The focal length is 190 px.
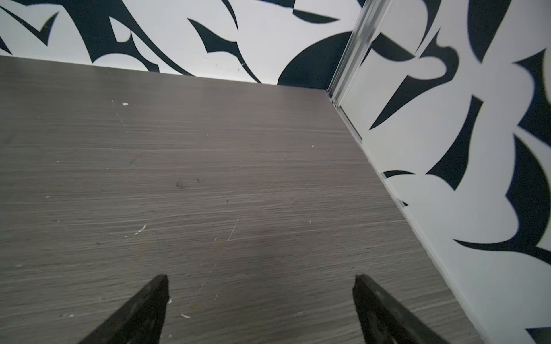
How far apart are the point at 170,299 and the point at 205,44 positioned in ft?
1.375

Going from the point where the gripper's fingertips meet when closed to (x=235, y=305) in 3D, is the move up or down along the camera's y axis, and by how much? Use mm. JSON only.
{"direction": "down", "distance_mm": 58}

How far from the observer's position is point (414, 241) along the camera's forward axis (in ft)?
0.811

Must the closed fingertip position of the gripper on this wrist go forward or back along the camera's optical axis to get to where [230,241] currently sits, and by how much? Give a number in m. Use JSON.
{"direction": "forward", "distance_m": 0.110}

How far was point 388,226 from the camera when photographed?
25.5 centimetres

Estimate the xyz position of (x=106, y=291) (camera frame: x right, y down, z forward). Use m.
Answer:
(-0.129, 0.092, 0.160)

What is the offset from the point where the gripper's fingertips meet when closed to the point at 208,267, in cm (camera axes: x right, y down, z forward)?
(-5.1, 3.4, 9.0)

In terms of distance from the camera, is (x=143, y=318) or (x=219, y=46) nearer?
(x=143, y=318)

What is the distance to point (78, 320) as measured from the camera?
146mm

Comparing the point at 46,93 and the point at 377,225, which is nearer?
the point at 377,225

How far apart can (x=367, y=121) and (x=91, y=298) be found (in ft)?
1.635

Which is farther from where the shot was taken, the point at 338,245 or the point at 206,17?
the point at 206,17

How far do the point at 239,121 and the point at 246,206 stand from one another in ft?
0.533

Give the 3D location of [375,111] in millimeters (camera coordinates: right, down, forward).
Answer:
(235, -122, 402)

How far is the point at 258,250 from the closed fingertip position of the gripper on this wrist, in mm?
112

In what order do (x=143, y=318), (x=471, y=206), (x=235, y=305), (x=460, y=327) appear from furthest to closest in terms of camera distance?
(x=471, y=206), (x=460, y=327), (x=235, y=305), (x=143, y=318)

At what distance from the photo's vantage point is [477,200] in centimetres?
24.6

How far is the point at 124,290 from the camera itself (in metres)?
0.162

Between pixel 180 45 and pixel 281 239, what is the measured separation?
0.400 meters

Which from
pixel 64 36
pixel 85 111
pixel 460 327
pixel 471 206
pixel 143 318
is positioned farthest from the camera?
pixel 64 36

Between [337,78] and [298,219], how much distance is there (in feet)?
1.293

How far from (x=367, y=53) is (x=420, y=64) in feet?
0.447

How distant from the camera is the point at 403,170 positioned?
1.119 ft

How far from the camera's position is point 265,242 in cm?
21.0

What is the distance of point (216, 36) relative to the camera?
387 millimetres

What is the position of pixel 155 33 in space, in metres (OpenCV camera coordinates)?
(-0.205, -0.251, 0.366)

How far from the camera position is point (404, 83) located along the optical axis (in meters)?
0.339
